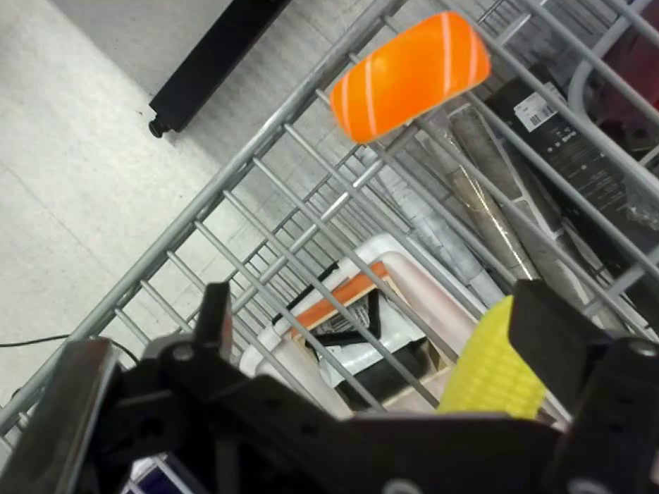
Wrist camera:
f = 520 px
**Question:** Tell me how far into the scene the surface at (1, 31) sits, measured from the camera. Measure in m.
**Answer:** 0.933 meters

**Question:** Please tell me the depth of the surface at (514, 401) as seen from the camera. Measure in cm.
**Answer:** 19.8 centimeters

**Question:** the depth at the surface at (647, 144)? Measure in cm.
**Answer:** 65.0 centimeters

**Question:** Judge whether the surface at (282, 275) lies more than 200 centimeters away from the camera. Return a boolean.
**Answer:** False

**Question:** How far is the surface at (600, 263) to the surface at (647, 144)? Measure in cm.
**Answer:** 18.2 centimeters

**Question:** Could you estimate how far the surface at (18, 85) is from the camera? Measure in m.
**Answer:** 0.942 meters

